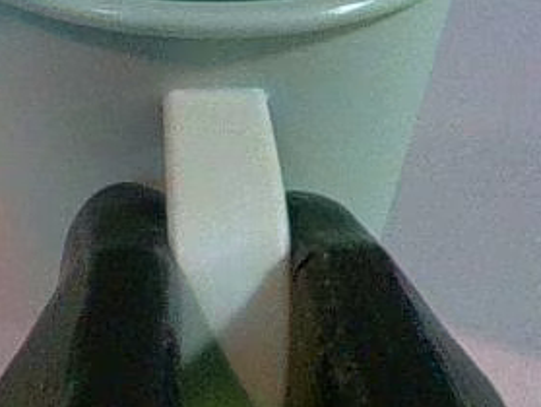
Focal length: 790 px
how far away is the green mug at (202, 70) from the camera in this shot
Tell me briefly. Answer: About 3.5 inches.
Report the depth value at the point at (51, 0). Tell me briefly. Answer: Roughly 3.3 inches.
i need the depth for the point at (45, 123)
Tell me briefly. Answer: Depth: 4.0 inches.
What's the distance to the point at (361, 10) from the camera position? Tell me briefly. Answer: Somewhere near 3.5 inches.
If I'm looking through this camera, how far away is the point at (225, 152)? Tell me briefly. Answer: Estimated at 3.4 inches.
